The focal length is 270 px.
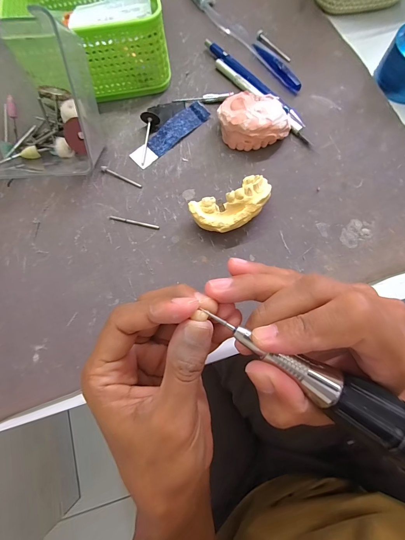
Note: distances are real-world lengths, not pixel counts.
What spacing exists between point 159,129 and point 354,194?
18.6 cm

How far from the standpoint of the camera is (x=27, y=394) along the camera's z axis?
0.198 m

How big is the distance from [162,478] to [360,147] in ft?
0.976

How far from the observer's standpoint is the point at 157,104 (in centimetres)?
27.0

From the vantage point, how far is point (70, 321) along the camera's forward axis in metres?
0.211

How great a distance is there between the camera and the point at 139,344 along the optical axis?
16.7 centimetres

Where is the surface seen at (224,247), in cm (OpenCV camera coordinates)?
(1.8, -1.9, 22.7)

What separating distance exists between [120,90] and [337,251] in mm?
251

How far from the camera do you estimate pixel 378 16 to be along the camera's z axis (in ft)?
0.991

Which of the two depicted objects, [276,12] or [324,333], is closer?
[324,333]

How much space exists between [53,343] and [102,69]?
0.238 metres

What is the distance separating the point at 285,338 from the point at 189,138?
0.214 metres

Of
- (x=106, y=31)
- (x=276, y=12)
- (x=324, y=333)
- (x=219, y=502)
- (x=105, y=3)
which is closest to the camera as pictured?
(x=324, y=333)

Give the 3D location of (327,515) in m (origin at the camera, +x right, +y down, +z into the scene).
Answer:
(0.138, 0.270, 0.299)

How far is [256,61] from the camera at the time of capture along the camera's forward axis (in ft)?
0.933

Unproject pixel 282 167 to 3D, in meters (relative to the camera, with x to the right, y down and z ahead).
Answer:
(0.073, -0.093, 0.247)

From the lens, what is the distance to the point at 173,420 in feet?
0.434

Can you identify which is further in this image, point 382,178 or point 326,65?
point 326,65

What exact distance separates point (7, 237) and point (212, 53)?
26.9cm

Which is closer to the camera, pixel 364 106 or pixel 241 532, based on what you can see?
pixel 364 106

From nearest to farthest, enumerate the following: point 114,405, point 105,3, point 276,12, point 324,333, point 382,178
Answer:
point 324,333
point 114,405
point 382,178
point 105,3
point 276,12

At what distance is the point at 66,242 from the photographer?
0.230 metres

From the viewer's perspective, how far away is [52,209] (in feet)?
0.784
